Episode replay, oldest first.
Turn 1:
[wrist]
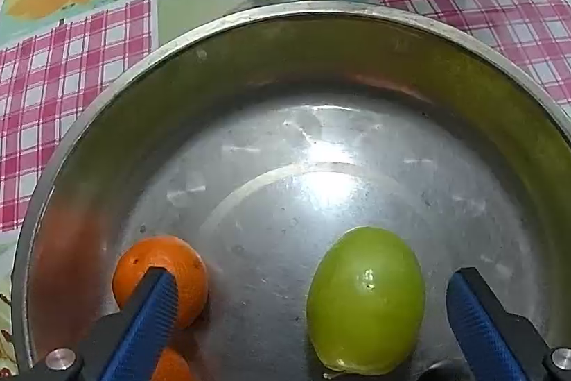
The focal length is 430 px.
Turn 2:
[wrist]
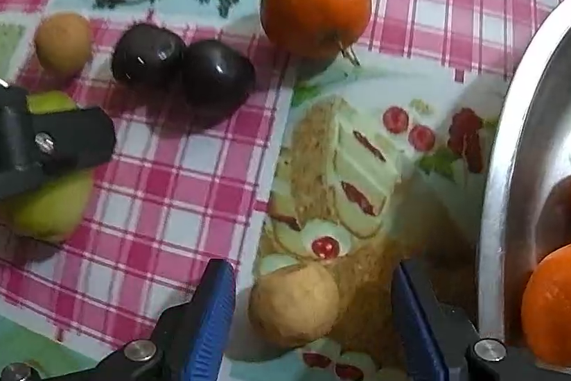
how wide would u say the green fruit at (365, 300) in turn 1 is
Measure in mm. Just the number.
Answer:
39
